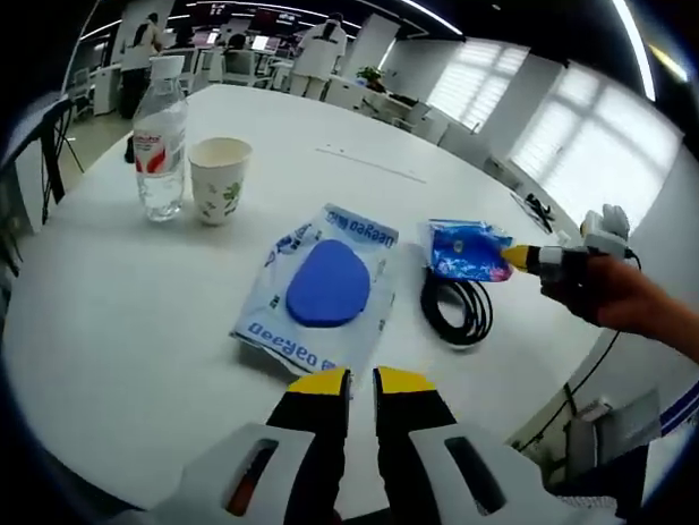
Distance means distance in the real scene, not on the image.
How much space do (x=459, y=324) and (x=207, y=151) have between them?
36.3 cm

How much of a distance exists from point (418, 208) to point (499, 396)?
36.4 centimetres

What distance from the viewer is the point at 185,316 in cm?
16.5

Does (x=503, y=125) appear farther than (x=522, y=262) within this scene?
Yes

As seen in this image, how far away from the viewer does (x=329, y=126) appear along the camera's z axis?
24.52 inches

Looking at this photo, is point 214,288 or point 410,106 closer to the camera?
point 214,288

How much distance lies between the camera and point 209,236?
0.747 ft

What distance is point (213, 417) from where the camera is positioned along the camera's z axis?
12.5 centimetres

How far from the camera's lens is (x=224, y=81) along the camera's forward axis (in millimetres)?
1733

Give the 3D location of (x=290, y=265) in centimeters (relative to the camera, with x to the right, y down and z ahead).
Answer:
(-6.0, 0.3, 24.1)

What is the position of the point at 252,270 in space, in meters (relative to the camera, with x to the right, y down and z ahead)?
(-0.096, 0.008, 0.224)

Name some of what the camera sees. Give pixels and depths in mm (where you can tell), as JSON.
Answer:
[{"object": "paper cup", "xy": [220, 179], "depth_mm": 193}, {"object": "coiled black cable", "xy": [455, 305]}, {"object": "small blue packet", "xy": [467, 250], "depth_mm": 296}]

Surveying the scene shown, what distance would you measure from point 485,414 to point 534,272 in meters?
0.18

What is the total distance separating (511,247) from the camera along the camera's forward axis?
0.906ft

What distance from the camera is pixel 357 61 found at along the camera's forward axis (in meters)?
4.07

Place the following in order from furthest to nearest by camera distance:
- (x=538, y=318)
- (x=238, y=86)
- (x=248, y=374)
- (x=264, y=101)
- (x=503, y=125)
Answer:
(x=503, y=125), (x=238, y=86), (x=264, y=101), (x=538, y=318), (x=248, y=374)

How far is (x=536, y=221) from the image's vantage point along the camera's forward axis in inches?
43.17

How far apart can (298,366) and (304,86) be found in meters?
2.93
